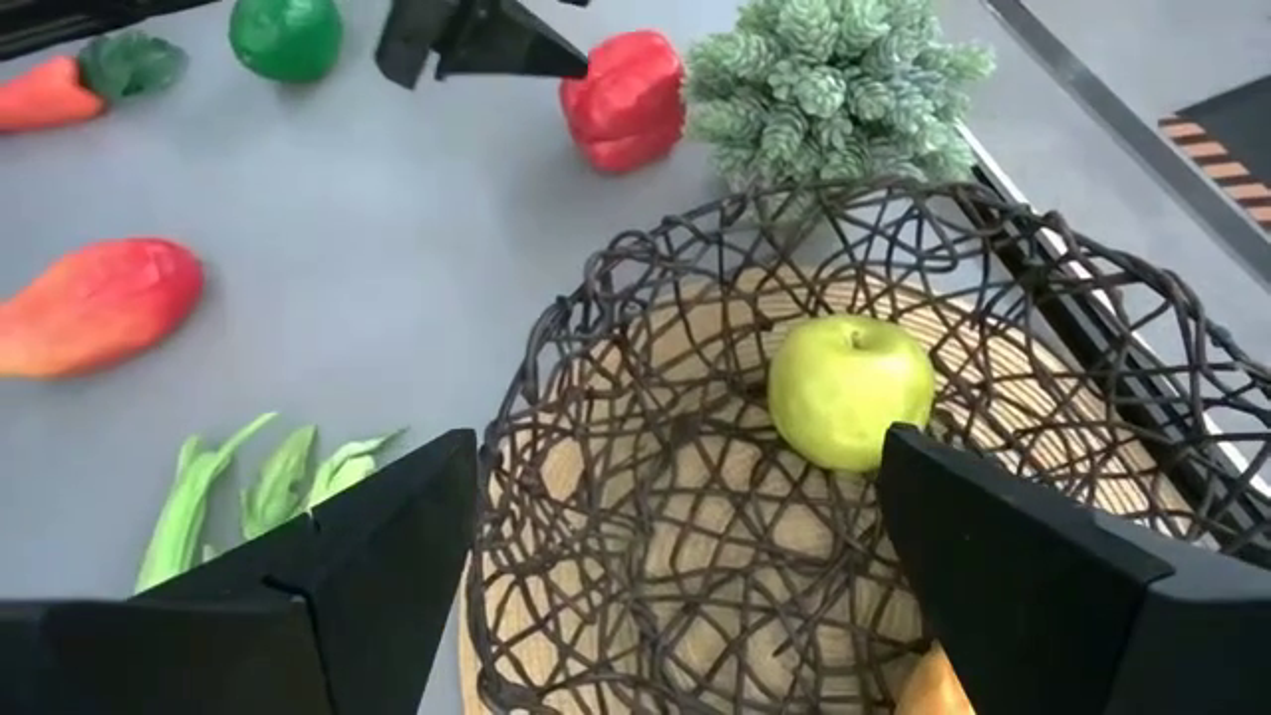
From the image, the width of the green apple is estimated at 7.2 cm.
